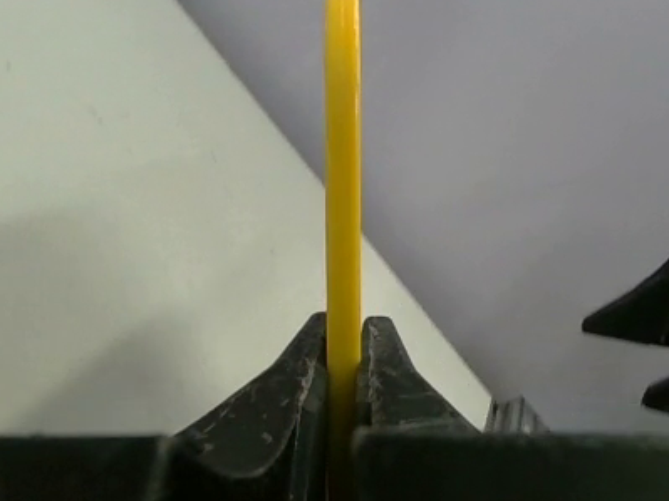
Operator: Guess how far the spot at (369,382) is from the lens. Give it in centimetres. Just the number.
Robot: 10.1
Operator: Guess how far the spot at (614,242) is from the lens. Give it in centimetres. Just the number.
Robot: 75.1
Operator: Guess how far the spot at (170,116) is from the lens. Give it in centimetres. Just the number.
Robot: 62.4
